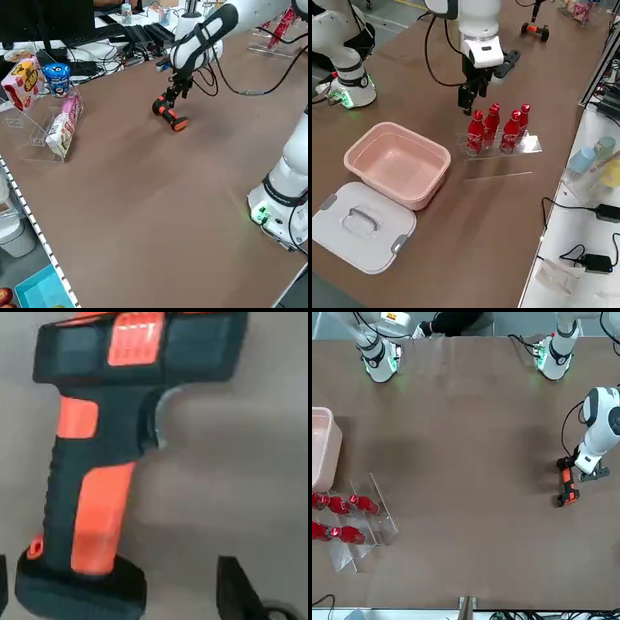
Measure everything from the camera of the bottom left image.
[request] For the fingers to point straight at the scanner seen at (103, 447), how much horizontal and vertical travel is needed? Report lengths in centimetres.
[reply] left: 0.6 centimetres; up: 4.5 centimetres
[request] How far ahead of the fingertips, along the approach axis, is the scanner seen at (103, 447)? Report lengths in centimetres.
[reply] 2.7 centimetres
